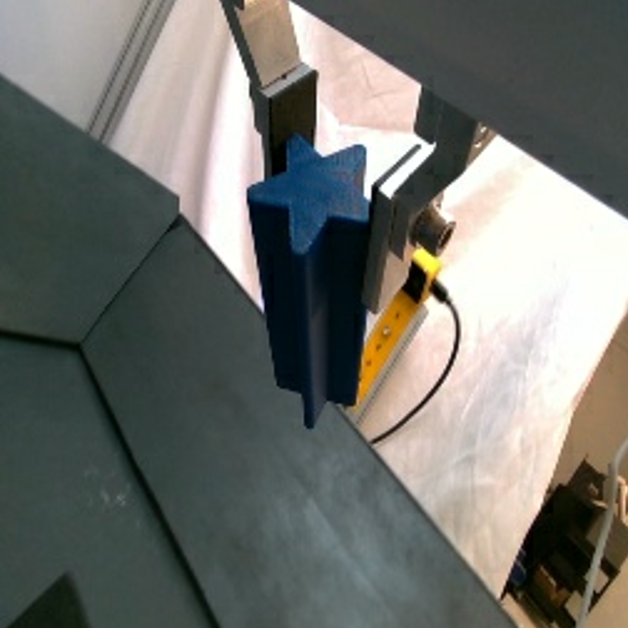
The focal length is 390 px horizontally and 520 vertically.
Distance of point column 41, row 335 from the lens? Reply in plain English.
Maybe 42.8 cm.

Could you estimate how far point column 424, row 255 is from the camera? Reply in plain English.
Point column 424, row 255 sits about 46.5 cm away.

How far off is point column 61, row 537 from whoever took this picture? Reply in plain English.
Roughly 29.6 cm.

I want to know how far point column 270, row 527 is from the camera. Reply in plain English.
That's 37.3 cm.

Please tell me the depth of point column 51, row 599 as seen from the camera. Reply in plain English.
23.2 cm, roughly.

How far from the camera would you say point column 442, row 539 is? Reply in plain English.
The camera is 38.7 cm from point column 442, row 539.

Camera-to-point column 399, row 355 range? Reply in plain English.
Maybe 52.3 cm.

